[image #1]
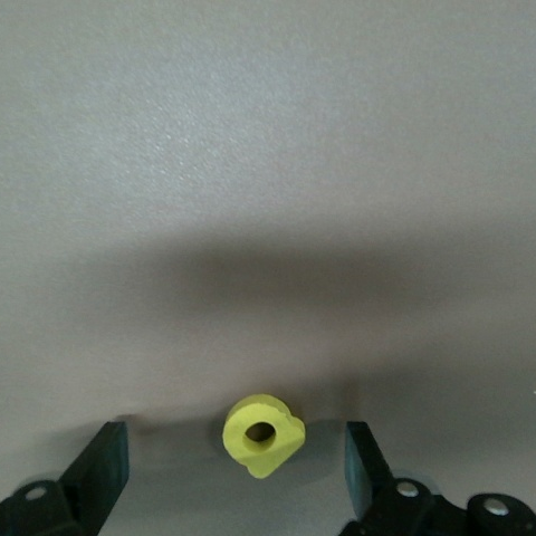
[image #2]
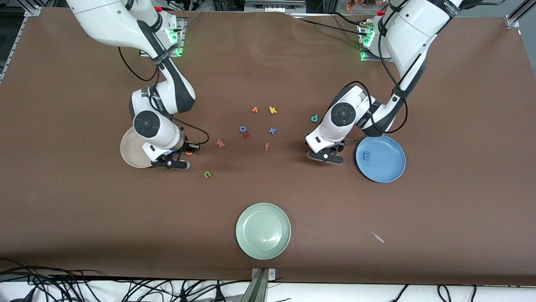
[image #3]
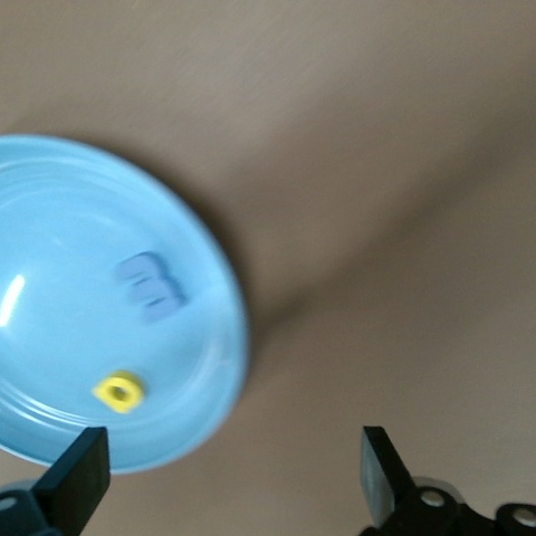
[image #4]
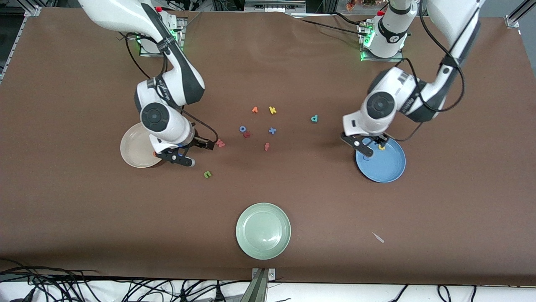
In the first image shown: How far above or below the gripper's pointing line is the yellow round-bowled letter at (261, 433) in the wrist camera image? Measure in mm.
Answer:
7 mm up
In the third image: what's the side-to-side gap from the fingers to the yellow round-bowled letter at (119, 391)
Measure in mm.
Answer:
77 mm left
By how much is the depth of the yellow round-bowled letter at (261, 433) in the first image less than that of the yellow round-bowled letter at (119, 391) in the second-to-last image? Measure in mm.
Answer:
110 mm
